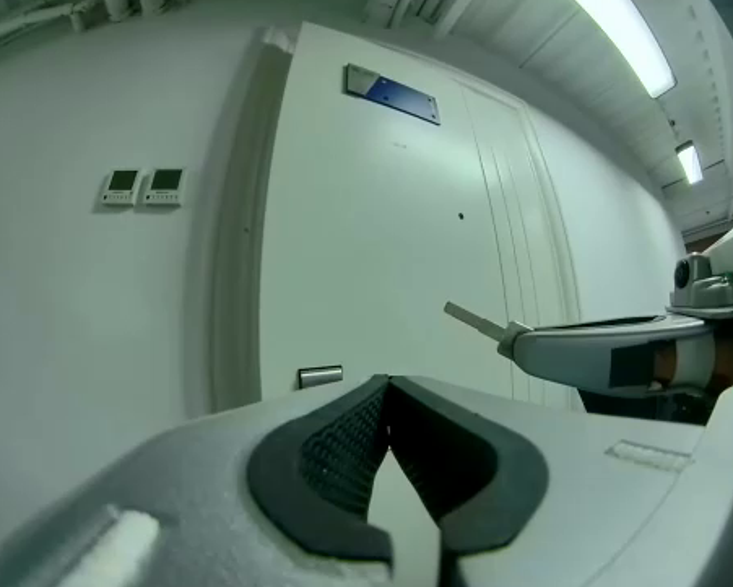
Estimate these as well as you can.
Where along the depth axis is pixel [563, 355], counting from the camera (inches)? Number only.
4.1
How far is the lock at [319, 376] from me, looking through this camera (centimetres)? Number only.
38.0
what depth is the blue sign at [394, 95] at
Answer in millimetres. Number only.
499
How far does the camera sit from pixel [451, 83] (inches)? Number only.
24.0
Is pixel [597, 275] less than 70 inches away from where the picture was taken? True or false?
True
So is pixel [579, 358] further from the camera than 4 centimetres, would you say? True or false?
True
